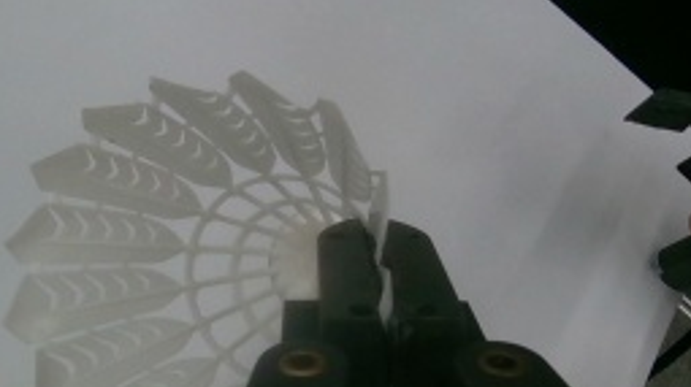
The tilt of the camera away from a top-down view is 35 deg.
